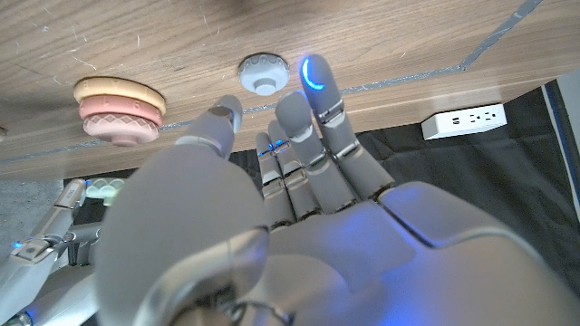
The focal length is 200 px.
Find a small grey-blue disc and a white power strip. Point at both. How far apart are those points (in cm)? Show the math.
Small grey-blue disc: pixel (263, 73), depth ≈ 22.2 cm
White power strip: pixel (462, 121), depth ≈ 45.5 cm
Offset in the image plane ≈ 42.5 cm
Depth offset = 45.5 − 22.2 = 23.3 cm
Straight-line distance = √(offset in the image plane² + depth offset²) = √(42.5² + 23.3²) = 48.5 cm
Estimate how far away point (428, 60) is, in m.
0.262
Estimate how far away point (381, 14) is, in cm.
18.3
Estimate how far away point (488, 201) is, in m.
0.490
